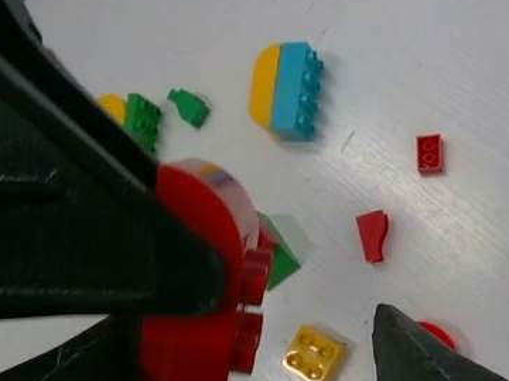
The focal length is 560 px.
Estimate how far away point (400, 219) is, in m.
0.379
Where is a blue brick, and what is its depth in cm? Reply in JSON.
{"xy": [294, 103], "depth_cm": 38.5}
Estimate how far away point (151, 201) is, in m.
0.103
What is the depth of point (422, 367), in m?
0.099
